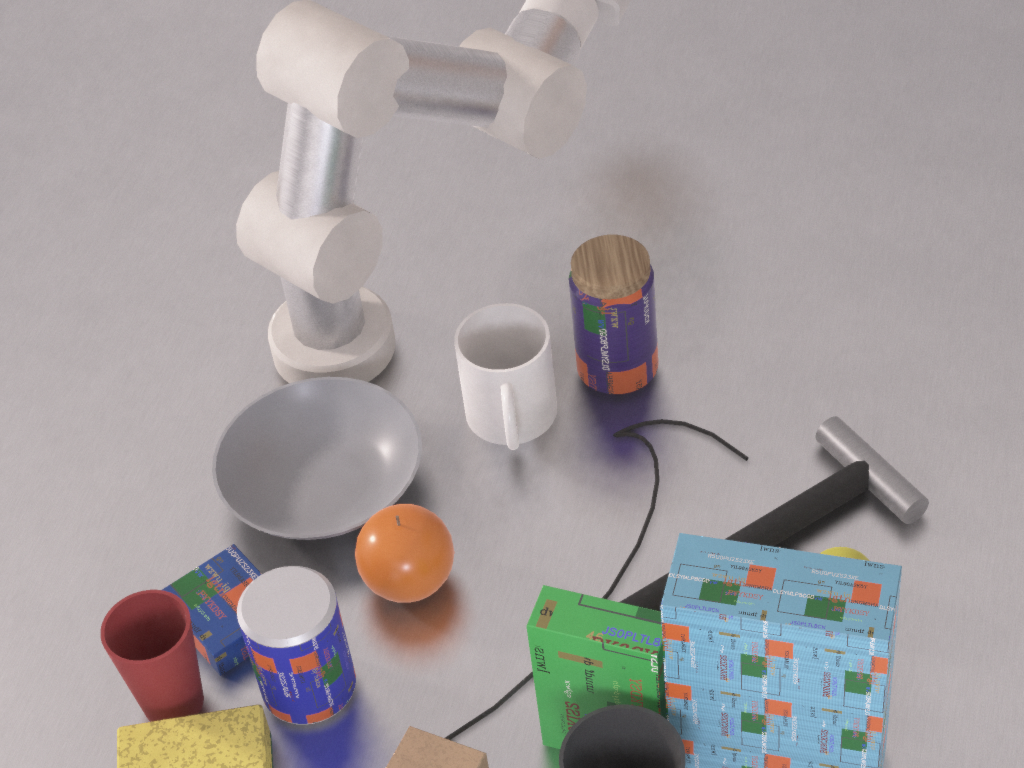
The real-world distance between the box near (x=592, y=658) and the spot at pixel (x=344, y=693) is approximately 0.23 m.
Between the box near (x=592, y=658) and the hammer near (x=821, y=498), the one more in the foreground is the box.
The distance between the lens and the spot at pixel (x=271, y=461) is 1.72 m.
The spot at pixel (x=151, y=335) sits 1.85 m from the camera.
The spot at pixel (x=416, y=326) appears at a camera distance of 1.83 m.
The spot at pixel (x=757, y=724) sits 1.40 m from the camera.
